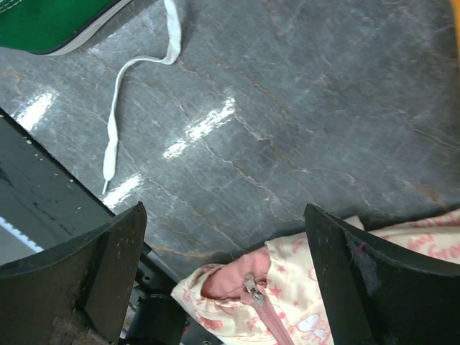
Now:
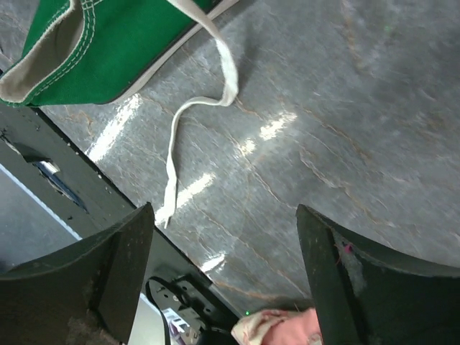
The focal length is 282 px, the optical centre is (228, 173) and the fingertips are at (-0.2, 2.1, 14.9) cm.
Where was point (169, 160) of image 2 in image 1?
[111, 120]
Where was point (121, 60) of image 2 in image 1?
[70, 5]
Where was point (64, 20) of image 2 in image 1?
out of view
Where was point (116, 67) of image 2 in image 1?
[64, 12]
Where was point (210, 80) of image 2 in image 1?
[154, 40]
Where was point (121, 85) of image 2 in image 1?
[67, 33]
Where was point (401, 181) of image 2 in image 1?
[311, 132]
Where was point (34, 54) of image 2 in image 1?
out of view
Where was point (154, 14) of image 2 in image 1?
out of view
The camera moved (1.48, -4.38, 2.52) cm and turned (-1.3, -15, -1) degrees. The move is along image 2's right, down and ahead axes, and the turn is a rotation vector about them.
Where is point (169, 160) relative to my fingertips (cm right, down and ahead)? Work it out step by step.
In image 1: (111, 120)
Lens distortion: small
Corrected for the turn = (111, 120) rotated by (1.3, 15, 1) degrees = (191, 116)
Parallax in y = 116 − 160 = -44 px
Pixels from centre = 116 − 173 = -57 px
Depth = (focal length × move down − pixels from centre × move ahead) ÷ parallax = (282 × (-4.38) − (-57) × 2.52) ÷ (-44) = (-1235.16 − (-143.64)) ÷ (-44) = -1091.52 ÷ (-44) = 24.8 cm
Right of the camera = (x − centre x) × depth ÷ focal length = (169 − 228) × 24.8 ÷ 282 = -5.2 cm
Down from the camera = (y − centre y) × depth ÷ focal length = (160 − 173) × 24.8 ÷ 282 = -1.1 cm
Offset = (right, down, depth) − fingertips = (-5.2, -1.1, 24.8) − (-0.2, 2.1, 14.9) = (-5.0, -3.2, 9.9) cm
Between the fingers? no
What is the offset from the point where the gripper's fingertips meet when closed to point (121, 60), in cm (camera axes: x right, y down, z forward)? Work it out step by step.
In image 1: (70, 5)
Lens distortion: small
Corrected for the turn = (70, 5) rotated by (1.3, 15, 1) degrees = (158, 12)
Parallax in y = 12 − 60 = -48 px
Pixels from centre = 12 − 173 = -161 px
Depth = (focal length × move down − pixels from centre × move ahead) ÷ parallax = (282 × (-4.38) − (-161) × 2.52) ÷ (-48) = (-1235.16 − (-405.72)) ÷ (-48) = -829.44 ÷ (-48) = 17.3 cm
Right of the camera = (x − centre x) × depth ÷ focal length = (121 − 228) × 17.3 ÷ 282 = -6.6 cm
Down from the camera = (y − centre y) × depth ÷ focal length = (60 − 173) × 17.3 ÷ 282 = -6.9 cm
Offset = (right, down, depth) − fingertips = (-6.6, -6.9, 17.3) − (-0.2, 2.1, 14.9) = (-6.4, -9.0, 2.4) cm
Between the fingers? no
